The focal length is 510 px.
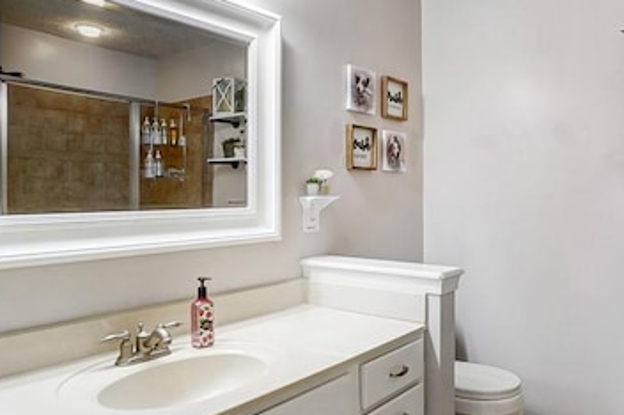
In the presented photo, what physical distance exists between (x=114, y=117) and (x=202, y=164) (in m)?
0.34

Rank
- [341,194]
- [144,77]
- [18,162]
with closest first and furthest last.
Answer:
[18,162]
[144,77]
[341,194]

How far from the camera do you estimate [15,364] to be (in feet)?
4.41

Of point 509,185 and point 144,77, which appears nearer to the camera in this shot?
point 144,77

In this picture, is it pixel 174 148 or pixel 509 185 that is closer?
pixel 174 148

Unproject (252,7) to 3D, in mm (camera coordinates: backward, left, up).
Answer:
(-1898, 212, 737)

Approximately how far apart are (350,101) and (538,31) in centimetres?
103

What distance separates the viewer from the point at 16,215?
139 cm

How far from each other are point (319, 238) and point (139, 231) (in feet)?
2.68

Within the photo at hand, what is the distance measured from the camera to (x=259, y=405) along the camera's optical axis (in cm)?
119

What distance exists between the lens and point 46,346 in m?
1.40

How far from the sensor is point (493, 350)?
263 centimetres

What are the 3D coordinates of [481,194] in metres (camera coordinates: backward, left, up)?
(-2.65, -0.91, 0.07)

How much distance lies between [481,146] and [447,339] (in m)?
1.28

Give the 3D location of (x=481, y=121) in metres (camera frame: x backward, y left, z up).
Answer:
(-2.65, -0.91, 0.46)

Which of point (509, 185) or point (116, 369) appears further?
point (509, 185)

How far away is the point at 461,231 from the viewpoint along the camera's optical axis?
274 cm

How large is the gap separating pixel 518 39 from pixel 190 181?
1804mm

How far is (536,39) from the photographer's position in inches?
96.2

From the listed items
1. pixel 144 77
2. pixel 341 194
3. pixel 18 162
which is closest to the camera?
pixel 18 162

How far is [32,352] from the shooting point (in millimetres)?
1373

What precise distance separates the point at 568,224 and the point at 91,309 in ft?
6.77

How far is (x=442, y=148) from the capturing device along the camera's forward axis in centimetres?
281
